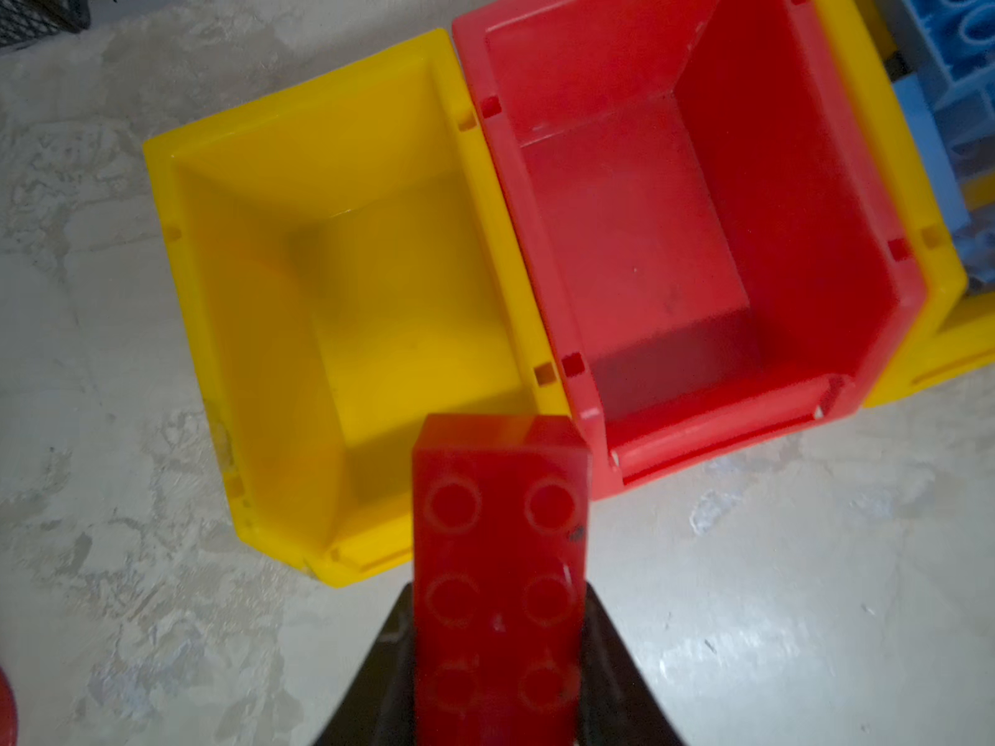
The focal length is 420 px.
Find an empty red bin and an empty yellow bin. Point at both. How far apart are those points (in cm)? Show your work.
Empty red bin: at (793, 194), depth ≈ 16.0 cm
Empty yellow bin: at (321, 161), depth ≈ 17.7 cm
Offset across the image ≈ 18.9 cm
Depth offset = 17.7 − 16.0 = 1.7 cm
Straight-line distance = √(offset across the image² + depth offset²) = √(18.9² + 1.7²) = 19.0 cm
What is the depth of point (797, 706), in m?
0.20
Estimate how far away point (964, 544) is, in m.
0.20
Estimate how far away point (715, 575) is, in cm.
20.8
